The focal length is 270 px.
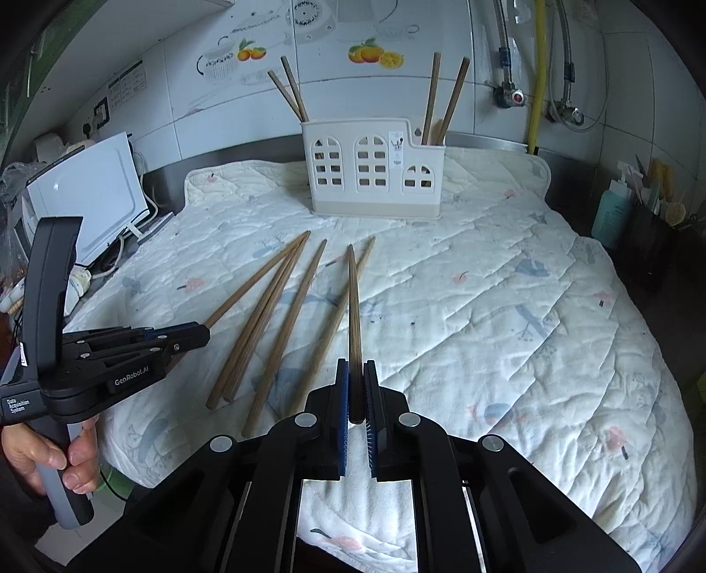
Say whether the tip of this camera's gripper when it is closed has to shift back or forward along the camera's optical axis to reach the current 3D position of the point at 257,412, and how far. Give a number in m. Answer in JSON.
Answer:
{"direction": "forward", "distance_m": 0.029}

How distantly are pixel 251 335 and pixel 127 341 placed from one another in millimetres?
110

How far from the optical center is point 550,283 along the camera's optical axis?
0.774 feet

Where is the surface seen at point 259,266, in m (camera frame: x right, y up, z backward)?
(-0.104, 0.037, -0.294)

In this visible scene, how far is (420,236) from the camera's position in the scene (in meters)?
0.324

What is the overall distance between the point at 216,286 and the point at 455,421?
0.262m

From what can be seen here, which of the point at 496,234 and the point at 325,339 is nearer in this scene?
the point at 325,339

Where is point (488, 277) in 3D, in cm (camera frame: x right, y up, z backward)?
(13.9, 2.3, -25.3)

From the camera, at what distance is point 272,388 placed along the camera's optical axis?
6.95 inches

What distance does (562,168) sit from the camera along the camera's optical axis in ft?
1.247

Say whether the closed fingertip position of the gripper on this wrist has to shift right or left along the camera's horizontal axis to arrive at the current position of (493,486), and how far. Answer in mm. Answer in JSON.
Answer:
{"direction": "right", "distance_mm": 34}

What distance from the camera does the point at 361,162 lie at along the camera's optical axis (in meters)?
0.327

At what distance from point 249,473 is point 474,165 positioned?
53.0 centimetres

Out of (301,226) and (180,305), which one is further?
(301,226)

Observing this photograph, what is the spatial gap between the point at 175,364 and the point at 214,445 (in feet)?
0.565

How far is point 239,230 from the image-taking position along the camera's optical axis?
0.377 meters

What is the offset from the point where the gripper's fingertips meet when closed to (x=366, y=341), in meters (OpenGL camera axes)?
(0.010, 0.005, -0.075)

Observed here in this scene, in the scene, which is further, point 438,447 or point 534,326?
point 534,326

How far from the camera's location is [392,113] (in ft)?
1.364

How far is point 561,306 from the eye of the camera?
0.210m

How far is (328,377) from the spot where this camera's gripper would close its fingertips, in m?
0.059

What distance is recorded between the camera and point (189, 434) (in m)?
0.146

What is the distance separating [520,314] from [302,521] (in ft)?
0.752

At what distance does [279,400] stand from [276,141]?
48.6cm

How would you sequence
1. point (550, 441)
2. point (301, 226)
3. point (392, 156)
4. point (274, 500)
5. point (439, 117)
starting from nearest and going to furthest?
point (274, 500)
point (550, 441)
point (392, 156)
point (301, 226)
point (439, 117)

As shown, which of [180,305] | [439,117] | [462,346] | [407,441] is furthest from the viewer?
[439,117]

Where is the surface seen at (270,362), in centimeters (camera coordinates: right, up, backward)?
(-6.0, -4.6, -19.0)
